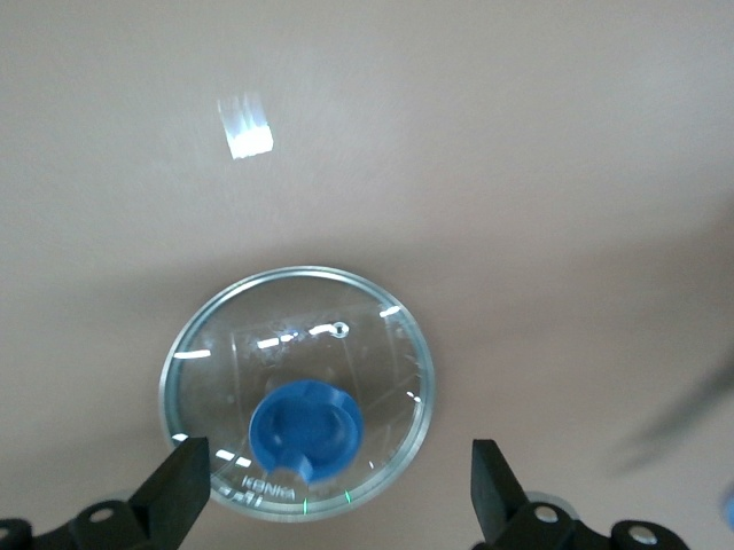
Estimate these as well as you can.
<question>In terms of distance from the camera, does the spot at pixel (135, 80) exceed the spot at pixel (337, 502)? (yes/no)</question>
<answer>no</answer>
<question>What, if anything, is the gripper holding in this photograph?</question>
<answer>The gripper is not holding anything.</answer>
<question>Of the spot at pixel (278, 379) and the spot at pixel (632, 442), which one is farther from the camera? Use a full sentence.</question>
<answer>Looking at the spot at pixel (632, 442) and the spot at pixel (278, 379), the one further back is the spot at pixel (632, 442).</answer>
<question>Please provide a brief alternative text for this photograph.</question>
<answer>Glass lid with blue knob near gripper jaws</answer>
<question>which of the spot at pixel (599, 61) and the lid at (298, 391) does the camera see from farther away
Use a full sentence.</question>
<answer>Between the lid at (298, 391) and the spot at pixel (599, 61), the one that lies farther from the camera is the spot at pixel (599, 61).</answer>
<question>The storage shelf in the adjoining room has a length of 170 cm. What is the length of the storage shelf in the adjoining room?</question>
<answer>The storage shelf in the adjoining room is 170 cm long.</answer>
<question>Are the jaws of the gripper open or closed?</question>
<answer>They are open.</answer>
